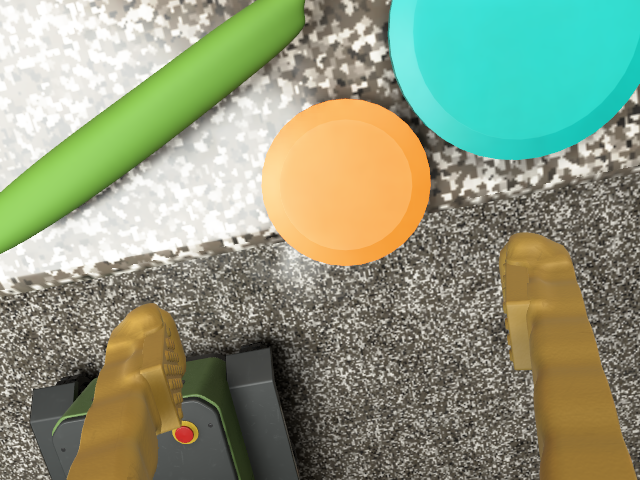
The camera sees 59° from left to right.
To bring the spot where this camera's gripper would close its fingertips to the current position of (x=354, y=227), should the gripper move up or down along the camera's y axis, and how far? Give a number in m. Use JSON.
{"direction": "up", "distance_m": 0.027}

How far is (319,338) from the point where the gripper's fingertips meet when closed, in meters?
1.060

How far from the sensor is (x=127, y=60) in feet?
0.967

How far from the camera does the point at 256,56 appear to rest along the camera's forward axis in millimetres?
256

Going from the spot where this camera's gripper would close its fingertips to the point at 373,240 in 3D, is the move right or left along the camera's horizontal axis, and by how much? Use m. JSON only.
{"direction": "right", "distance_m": 0.024}

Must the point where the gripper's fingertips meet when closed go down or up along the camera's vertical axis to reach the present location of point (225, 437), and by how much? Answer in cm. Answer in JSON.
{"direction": "down", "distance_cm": 33.8}

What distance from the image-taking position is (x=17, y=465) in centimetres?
133.6

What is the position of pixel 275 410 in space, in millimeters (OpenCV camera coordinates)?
(-86, 331, 1098)

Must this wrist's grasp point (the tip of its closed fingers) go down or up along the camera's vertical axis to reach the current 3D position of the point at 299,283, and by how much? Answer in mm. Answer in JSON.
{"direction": "down", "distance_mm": 71}

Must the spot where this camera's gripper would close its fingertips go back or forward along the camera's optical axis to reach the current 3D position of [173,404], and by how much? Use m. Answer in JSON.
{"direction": "back", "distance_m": 0.033}

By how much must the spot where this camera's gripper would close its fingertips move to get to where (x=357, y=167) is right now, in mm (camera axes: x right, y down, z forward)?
(14, -58, 123)

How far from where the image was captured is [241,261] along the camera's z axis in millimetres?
1172

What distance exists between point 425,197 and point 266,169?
86 millimetres

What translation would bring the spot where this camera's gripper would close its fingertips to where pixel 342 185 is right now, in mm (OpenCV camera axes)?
(7, -49, 126)

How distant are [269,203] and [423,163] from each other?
84mm

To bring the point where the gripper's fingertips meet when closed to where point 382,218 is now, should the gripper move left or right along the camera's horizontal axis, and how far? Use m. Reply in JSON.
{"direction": "right", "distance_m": 0.028}

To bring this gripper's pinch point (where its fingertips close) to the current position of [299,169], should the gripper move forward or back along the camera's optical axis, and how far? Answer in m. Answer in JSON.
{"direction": "forward", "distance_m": 0.124}

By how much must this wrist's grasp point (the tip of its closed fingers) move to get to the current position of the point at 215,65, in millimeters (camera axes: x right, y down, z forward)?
(-52, -98, 81)

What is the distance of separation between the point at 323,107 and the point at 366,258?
0.084 m

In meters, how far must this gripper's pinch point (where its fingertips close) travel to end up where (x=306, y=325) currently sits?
1.048
